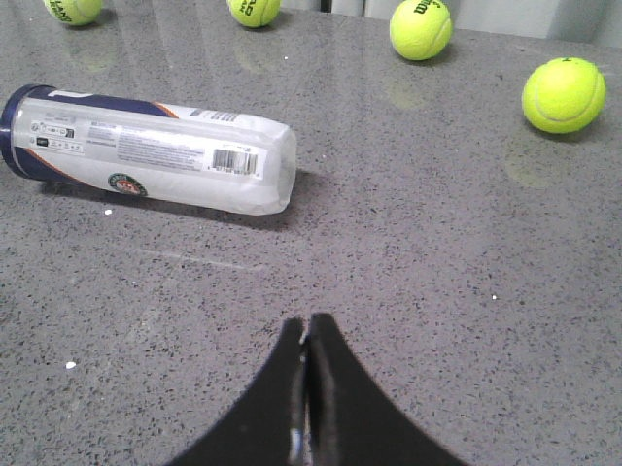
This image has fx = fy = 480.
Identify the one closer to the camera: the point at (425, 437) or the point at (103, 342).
The point at (425, 437).
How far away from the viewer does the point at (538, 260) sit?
About 34.4 cm.
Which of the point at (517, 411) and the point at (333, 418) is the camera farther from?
The point at (517, 411).
